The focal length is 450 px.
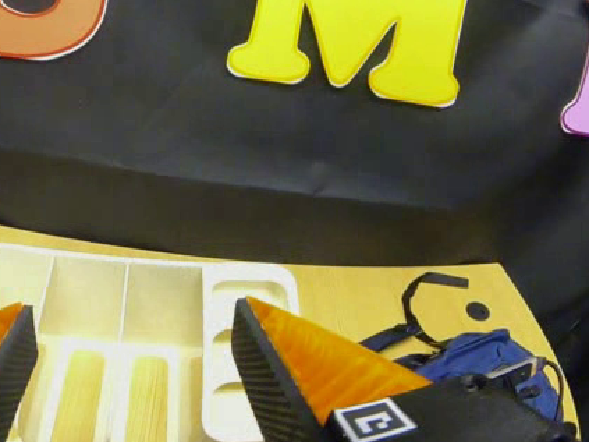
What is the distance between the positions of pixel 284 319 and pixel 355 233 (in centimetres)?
62.2

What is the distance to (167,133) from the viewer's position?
1.943 feet

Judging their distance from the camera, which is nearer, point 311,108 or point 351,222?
point 311,108

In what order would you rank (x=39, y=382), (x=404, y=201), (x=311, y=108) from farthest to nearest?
(x=404, y=201), (x=311, y=108), (x=39, y=382)

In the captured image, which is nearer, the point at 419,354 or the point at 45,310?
the point at 45,310

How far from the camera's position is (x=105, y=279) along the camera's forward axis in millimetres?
438

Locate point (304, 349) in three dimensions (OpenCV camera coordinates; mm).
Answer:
(6, 45, 133)

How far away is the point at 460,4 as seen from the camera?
52.0 centimetres

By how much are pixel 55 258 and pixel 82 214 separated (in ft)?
0.959

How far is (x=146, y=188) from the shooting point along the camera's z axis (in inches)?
25.59

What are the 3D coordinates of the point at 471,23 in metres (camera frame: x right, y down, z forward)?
(0.277, -0.284, 0.539)

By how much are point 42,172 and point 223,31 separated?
0.384m

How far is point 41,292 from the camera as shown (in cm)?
43.5

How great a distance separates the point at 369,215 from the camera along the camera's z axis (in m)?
0.735

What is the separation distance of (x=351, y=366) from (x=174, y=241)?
0.651 metres

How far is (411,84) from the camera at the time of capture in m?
0.590

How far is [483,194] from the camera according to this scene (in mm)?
722

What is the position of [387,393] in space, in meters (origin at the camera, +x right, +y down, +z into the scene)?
(0.029, 0.053, 0.111)

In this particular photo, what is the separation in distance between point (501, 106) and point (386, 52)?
21.8 centimetres

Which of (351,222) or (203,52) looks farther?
(351,222)

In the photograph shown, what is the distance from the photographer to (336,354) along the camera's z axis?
0.428 feet

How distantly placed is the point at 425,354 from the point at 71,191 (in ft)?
2.078

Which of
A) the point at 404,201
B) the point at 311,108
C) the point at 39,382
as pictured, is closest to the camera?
the point at 39,382
